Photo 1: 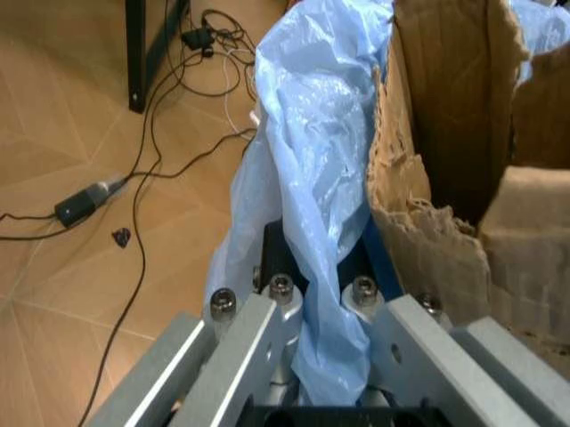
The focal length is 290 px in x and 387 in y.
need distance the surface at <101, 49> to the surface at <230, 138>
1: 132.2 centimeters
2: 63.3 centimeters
2
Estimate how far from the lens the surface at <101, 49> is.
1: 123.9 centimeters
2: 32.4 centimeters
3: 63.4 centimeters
1
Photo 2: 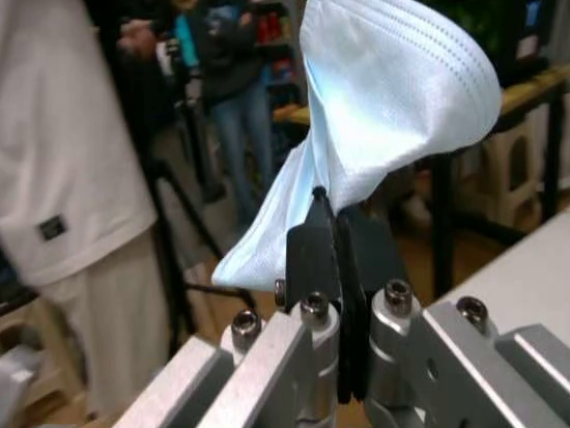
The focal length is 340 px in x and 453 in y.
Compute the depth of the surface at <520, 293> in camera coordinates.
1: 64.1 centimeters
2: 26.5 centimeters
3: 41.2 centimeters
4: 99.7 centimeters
3
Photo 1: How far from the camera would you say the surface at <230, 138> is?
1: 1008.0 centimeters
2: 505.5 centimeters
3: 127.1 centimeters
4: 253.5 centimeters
3
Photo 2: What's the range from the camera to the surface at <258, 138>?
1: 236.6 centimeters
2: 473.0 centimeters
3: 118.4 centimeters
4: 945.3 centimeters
1
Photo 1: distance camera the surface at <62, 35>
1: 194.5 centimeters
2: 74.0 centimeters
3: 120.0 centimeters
3
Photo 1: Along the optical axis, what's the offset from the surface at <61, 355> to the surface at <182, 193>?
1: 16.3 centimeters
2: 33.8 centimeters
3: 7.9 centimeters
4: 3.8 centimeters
2
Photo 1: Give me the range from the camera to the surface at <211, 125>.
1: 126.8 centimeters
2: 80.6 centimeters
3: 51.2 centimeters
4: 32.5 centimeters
1
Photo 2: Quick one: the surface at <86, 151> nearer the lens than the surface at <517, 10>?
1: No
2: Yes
2
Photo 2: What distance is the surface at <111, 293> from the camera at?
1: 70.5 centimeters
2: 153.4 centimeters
1
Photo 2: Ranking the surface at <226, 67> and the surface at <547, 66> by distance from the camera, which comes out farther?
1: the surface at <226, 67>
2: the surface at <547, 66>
1
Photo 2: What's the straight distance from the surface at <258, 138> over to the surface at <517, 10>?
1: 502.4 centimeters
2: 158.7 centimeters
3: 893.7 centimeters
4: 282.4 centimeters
2
